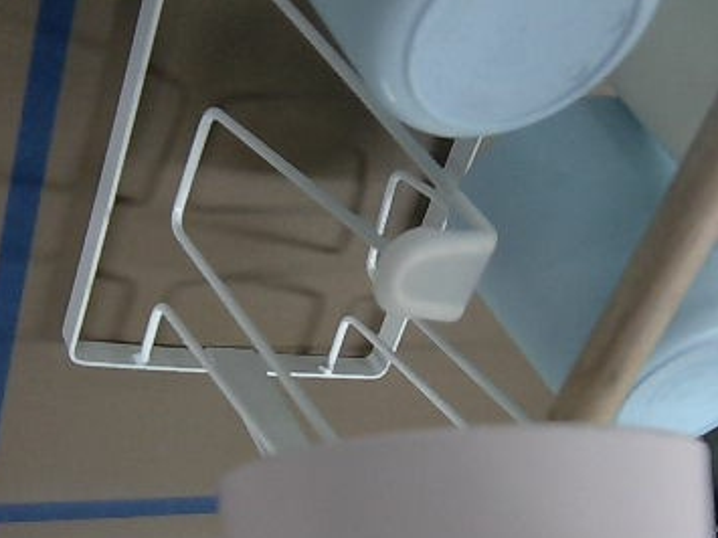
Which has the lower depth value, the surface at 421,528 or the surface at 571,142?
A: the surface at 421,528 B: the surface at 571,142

A

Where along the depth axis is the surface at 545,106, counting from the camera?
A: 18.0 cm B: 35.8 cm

A

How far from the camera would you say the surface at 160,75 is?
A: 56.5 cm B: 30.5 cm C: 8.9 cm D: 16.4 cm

B

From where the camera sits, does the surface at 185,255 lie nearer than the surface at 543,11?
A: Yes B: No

B

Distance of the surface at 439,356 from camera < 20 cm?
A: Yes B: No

B

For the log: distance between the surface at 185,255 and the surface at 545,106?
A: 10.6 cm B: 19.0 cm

B

